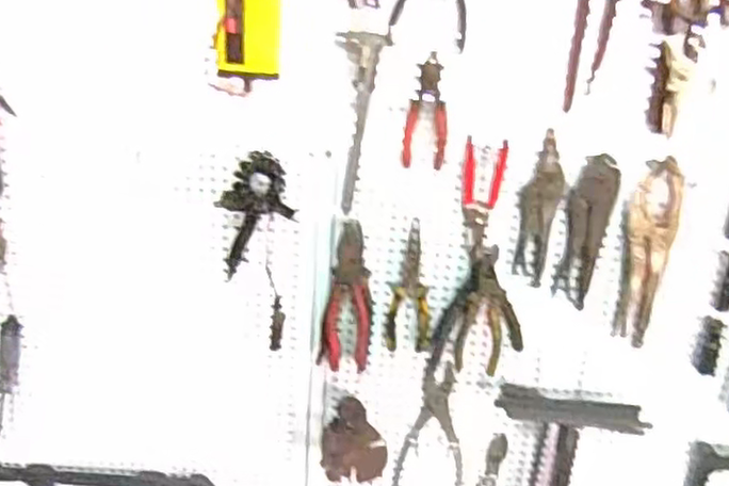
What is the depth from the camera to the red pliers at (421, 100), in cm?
93.0
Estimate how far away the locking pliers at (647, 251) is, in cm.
97.6
